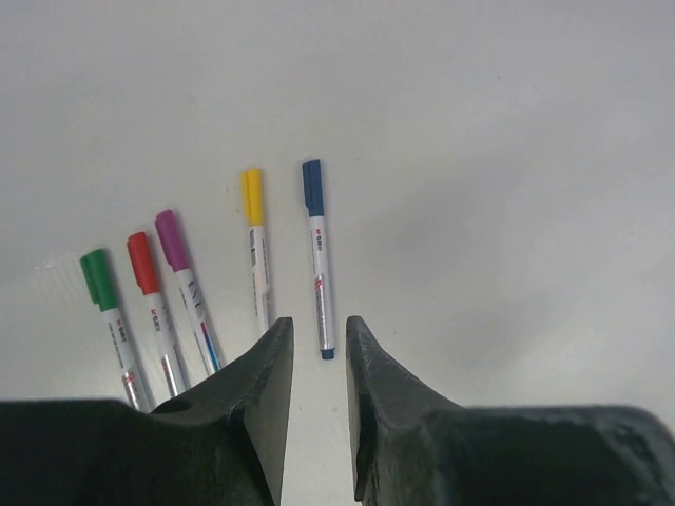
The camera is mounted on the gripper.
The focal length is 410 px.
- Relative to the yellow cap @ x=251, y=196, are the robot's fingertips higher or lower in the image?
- lower
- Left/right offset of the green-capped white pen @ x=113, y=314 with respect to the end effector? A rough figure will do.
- 142 mm left
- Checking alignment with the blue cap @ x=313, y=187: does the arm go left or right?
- left
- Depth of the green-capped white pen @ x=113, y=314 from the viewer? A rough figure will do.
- 267 mm
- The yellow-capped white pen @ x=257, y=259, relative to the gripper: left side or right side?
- left
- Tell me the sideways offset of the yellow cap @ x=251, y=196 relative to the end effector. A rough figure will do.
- 54 mm left
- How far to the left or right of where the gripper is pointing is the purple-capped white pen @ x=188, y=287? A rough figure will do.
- 95 mm left
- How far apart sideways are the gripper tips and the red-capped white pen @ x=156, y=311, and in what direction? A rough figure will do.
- 114 mm left
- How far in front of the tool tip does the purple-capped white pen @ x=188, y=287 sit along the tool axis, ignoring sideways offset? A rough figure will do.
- 89 mm
